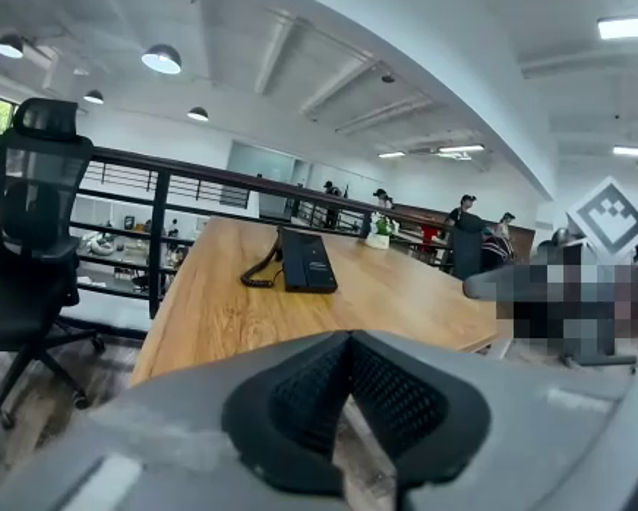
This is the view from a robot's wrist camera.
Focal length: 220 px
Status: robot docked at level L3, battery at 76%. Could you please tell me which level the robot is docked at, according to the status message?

Level L3

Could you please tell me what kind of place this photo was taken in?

An office

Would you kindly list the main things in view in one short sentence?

There is a wooden desk with a black telephone and a small plant on it, a black office chair, a railing, ceiling lights and several people in the background.

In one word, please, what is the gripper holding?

Nothing

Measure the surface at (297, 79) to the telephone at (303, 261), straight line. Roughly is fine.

The actual distance between the surface at (297, 79) and the telephone at (303, 261) is close to 5251 mm.

